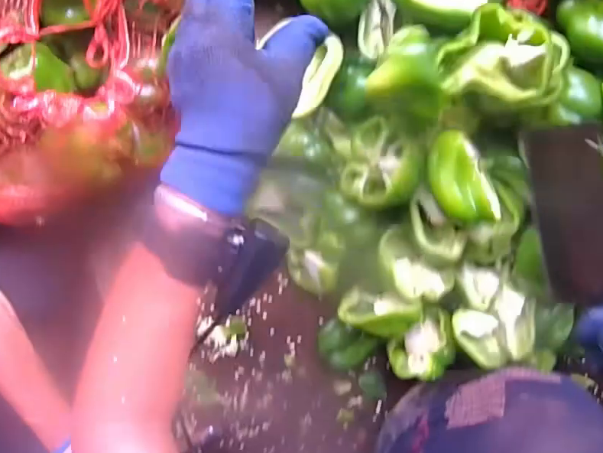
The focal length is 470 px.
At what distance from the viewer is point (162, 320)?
0.936 ft

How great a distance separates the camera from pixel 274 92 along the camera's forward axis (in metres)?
0.277

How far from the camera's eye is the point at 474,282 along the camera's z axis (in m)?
0.473

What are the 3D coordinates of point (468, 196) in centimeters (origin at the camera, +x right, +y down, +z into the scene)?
(14.3, -2.3, 38.5)

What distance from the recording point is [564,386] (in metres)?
0.260

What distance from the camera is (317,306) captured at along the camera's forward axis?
55.6 centimetres

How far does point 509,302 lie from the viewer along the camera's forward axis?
0.437 m

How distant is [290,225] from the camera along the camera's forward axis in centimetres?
50.1

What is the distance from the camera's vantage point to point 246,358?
587 mm

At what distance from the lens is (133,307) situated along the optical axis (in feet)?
0.950

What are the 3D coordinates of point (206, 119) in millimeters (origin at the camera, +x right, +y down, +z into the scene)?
(-59, -65, 281)
